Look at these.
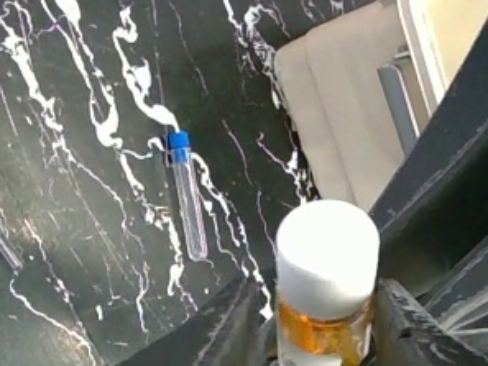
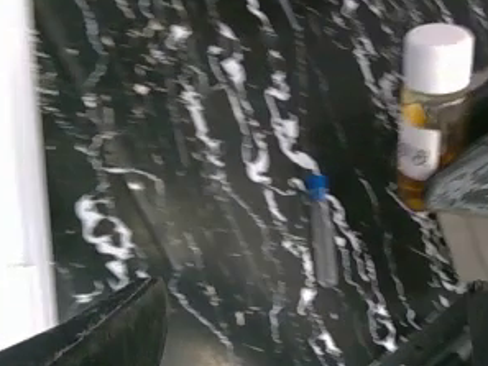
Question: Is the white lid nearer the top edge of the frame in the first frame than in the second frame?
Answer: no

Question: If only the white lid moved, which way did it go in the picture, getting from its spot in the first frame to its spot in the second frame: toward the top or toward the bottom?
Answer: toward the top

